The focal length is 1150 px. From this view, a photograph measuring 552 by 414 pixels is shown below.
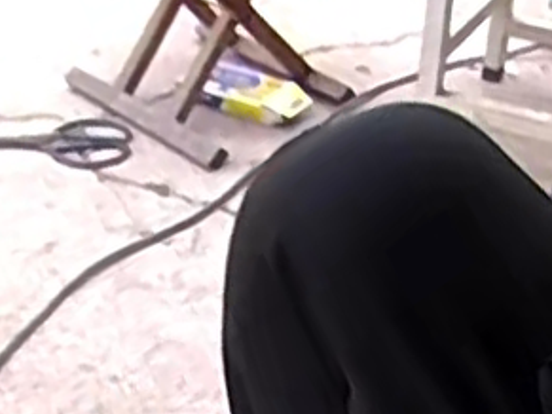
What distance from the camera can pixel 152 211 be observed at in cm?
127.8

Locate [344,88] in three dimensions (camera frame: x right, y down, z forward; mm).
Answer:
(92, -161, 1553)

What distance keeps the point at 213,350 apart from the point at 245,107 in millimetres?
451

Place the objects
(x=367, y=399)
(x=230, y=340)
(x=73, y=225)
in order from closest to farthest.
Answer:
(x=367, y=399), (x=230, y=340), (x=73, y=225)

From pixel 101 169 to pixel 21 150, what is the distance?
11.6 centimetres

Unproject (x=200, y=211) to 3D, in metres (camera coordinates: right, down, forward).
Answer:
(-0.084, 0.005, 1.273)

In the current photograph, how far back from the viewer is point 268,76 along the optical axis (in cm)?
148.5

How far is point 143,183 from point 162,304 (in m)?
0.23

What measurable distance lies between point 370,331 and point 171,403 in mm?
602

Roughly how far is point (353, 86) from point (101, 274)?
1.772 feet

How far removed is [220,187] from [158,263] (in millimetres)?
154

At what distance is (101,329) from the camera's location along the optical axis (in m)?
1.11

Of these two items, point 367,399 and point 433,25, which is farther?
point 433,25

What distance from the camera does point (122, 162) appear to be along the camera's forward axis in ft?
4.48

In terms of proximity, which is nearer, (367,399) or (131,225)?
(367,399)

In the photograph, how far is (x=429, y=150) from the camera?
48.6cm

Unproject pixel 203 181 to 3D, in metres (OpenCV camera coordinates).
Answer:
(-0.084, -0.030, 1.332)

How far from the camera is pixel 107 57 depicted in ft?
5.90

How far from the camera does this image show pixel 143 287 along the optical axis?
3.848 ft

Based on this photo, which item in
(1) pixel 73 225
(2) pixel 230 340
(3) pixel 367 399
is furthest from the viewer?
(1) pixel 73 225

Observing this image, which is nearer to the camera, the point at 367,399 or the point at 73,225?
the point at 367,399

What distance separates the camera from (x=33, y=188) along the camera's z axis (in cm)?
132.2

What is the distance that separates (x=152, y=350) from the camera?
1079 mm
